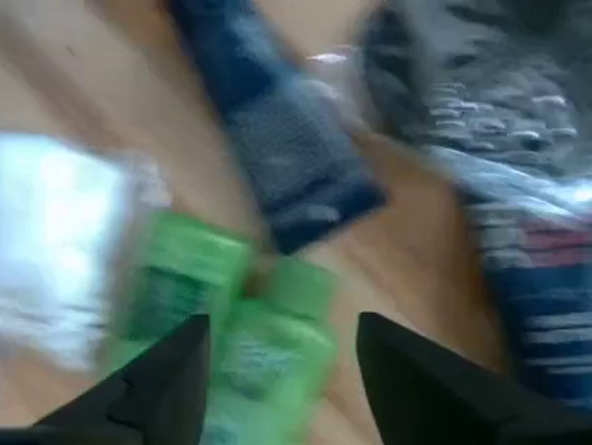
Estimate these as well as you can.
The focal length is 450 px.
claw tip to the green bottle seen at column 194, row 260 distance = 59 millimetres
